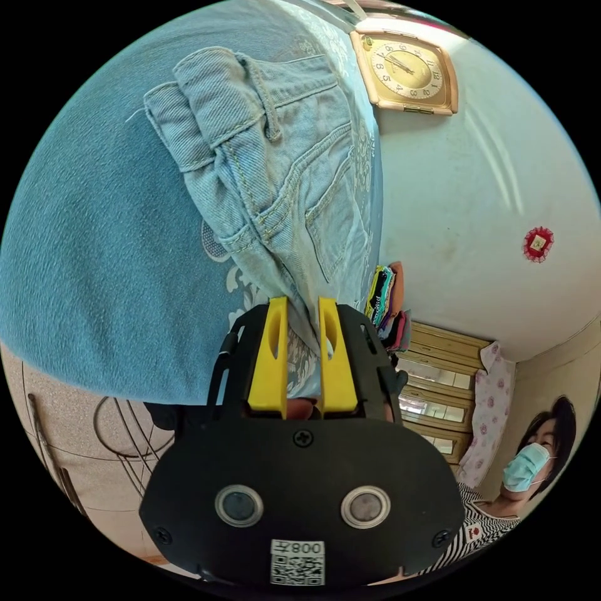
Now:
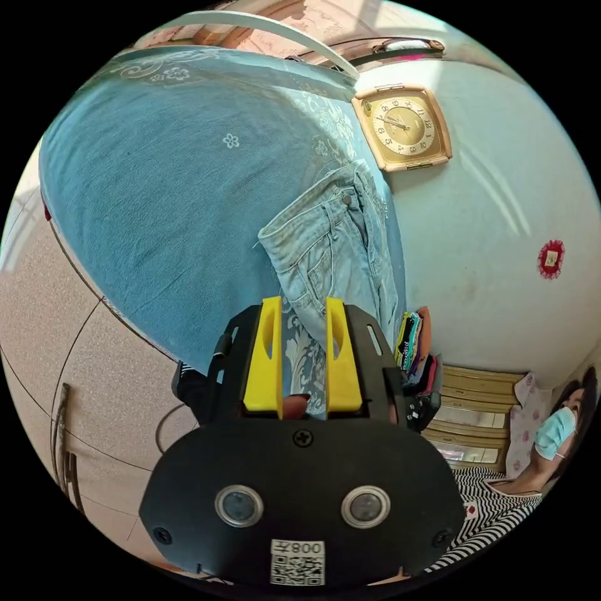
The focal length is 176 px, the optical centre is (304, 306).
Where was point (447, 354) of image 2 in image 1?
[415, 310]
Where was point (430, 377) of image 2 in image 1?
[398, 333]
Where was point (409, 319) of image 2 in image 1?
[381, 273]
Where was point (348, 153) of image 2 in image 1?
[339, 69]
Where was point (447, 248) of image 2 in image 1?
[432, 203]
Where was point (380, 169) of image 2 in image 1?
[372, 103]
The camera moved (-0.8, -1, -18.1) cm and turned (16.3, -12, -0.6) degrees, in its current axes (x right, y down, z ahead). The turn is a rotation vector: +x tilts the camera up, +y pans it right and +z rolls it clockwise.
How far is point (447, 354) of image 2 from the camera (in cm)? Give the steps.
In image 1: (415, 310)
Lens distortion: too large to triangulate
Estimated depth ≈ 184.3 cm
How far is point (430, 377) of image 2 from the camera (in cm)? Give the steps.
In image 1: (398, 333)
Lens distortion: too large to triangulate
Estimated depth ≈ 161.8 cm
